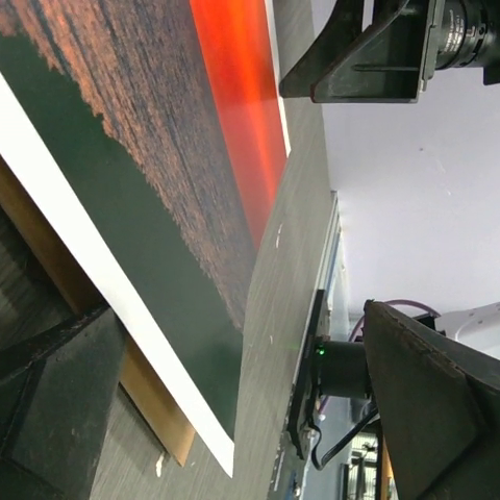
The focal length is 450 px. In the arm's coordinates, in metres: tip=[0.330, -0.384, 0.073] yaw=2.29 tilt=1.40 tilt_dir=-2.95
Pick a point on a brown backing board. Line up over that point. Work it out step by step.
Brown backing board: at (149, 395)
Going straight down, the gripper lands at: (111, 308)
Offset right in the image ≈ 0.027 m
Offset up in the image ≈ -0.036 m
Image right, in the arm's axes = (cos(yaw), sin(yaw)) = (cos(2.29), sin(2.29)) = (-0.659, 0.752)
Image up, in the arm's axes = (-sin(yaw), cos(yaw)) = (-0.752, -0.659)
Move = offset right × image right + offset up × image up = 0.027 × (-0.659, 0.752) + (-0.036) × (-0.752, -0.659) = (0.009, 0.044) m
New position = tip + move = (0.330, -0.384) + (0.009, 0.044) = (0.339, -0.340) m
Length of the move = √(0.009² + 0.044²) = 0.045 m
Lined up before the move (within 0.02 m)? 0.045 ≥ 0.02, so no
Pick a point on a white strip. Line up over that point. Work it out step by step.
White strip: at (69, 219)
Going straight down, the gripper lands at: (111, 308)
Offset right in the image ≈ -0.037 m
Offset up in the image ≈ 0.024 m
Image right, in the arm's axes = (cos(yaw), sin(yaw)) = (cos(2.29), sin(2.29)) = (-0.659, 0.752)
Image up, in the arm's axes = (-sin(yaw), cos(yaw)) = (-0.752, -0.659)
Move = offset right × image right + offset up × image up = -0.037 × (-0.659, 0.752) + 0.024 × (-0.752, -0.659) = (0.006, -0.044) m
New position = tip + move = (0.330, -0.384) + (0.006, -0.044) = (0.336, -0.428) m
Length of the move = √(0.006² + (-0.044)²) = 0.044 m
Lined up before the move (within 0.02 m)? 0.044 ≥ 0.02, so no
